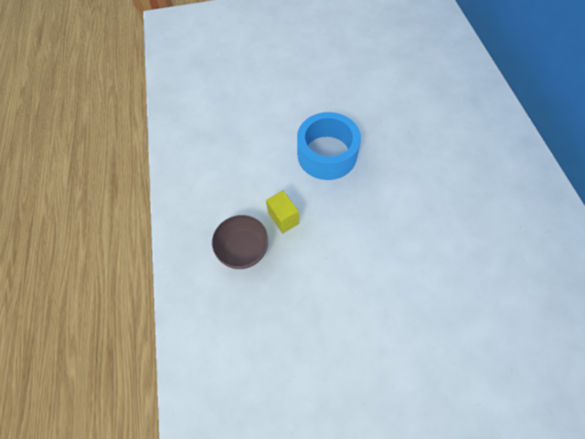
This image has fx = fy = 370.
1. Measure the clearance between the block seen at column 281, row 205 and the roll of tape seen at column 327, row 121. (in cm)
6.7
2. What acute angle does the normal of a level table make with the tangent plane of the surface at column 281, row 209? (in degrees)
89
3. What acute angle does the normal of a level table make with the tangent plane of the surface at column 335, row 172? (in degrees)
0
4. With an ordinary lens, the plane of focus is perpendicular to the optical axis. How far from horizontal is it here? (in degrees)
26
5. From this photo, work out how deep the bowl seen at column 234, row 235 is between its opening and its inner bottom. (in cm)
3.0
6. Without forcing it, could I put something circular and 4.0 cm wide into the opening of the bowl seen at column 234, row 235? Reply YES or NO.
YES.
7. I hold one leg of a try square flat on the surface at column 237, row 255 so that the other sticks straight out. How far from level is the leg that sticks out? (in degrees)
90
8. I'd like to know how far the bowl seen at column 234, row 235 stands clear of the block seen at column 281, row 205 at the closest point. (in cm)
2.2
